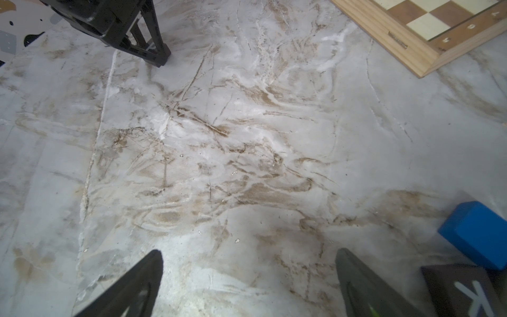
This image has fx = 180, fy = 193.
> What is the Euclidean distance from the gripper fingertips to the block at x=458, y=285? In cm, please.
13.9
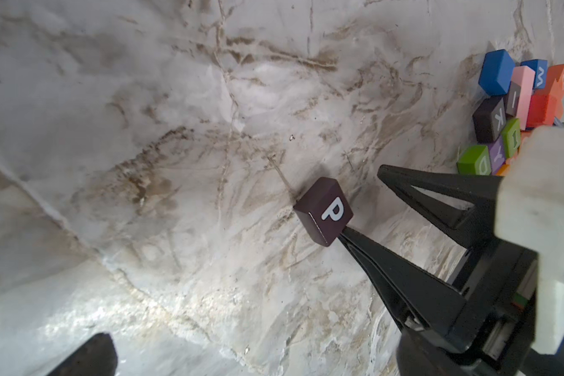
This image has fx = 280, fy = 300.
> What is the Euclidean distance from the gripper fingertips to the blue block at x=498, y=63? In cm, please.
32.5
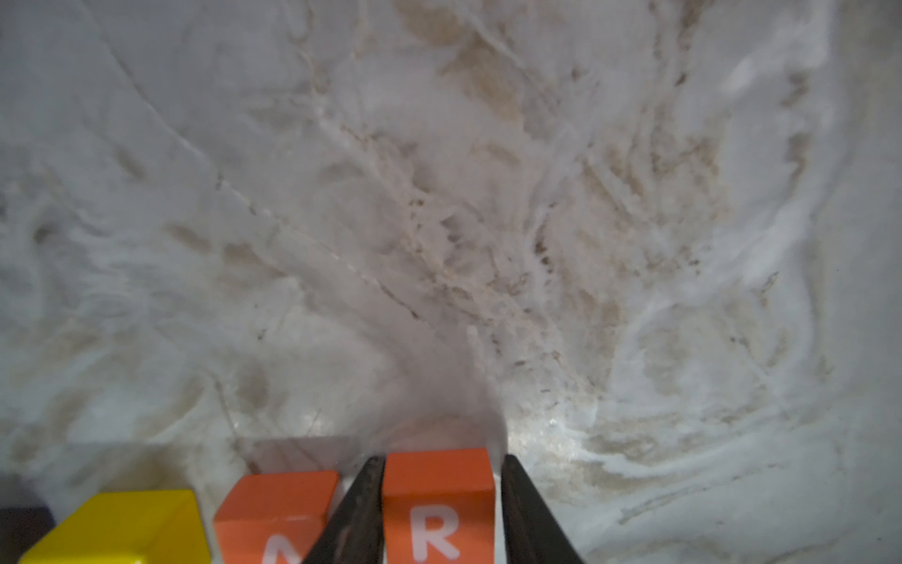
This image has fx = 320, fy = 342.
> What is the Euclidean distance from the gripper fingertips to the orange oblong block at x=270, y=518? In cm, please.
4.8
